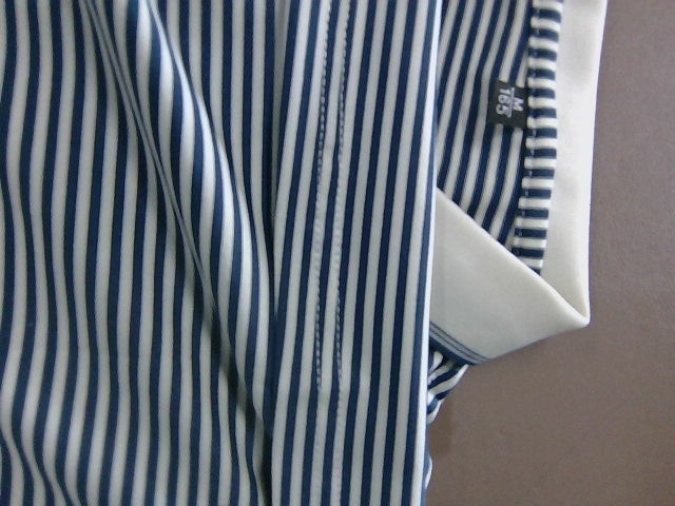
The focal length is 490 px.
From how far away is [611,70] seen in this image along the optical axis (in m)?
0.184

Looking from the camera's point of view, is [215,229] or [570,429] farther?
[570,429]

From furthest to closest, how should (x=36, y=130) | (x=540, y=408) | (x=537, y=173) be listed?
(x=540, y=408) > (x=537, y=173) > (x=36, y=130)

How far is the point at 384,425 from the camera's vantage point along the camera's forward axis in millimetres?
150

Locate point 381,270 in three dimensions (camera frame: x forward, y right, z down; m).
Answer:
(0.149, 0.013, 0.006)

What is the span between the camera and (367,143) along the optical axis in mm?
148

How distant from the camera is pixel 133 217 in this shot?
0.146m

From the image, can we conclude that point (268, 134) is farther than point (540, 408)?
No

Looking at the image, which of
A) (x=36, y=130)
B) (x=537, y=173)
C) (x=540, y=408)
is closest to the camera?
(x=36, y=130)

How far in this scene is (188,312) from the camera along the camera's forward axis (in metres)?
0.150

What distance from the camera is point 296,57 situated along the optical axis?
0.476ft

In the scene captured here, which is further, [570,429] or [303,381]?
[570,429]

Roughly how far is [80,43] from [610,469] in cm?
23.7

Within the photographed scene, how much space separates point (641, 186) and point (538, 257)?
62mm

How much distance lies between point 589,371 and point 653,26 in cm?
13.5

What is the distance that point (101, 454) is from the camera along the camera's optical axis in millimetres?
145

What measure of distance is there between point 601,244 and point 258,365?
0.443 feet

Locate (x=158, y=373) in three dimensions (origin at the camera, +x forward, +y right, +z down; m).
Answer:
(0.148, -0.055, 0.037)

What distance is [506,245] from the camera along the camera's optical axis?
16.6cm

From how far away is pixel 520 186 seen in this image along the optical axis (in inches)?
6.40

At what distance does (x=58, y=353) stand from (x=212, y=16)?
0.363 ft

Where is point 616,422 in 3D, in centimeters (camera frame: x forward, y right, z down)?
(19.0, 10.8, 6.7)

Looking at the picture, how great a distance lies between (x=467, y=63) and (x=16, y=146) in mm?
142
